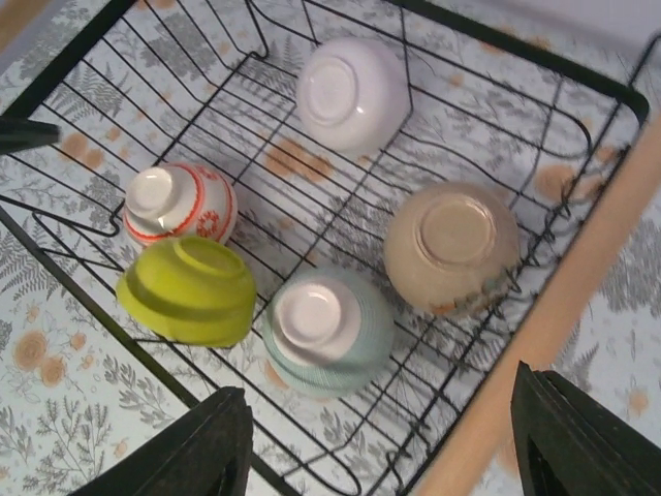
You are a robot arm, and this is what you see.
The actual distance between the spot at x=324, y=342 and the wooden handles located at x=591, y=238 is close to 20 cm.
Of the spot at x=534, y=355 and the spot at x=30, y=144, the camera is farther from the spot at x=30, y=144.
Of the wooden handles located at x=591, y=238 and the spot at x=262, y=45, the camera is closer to the wooden handles located at x=591, y=238.
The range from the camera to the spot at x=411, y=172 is 44 cm.
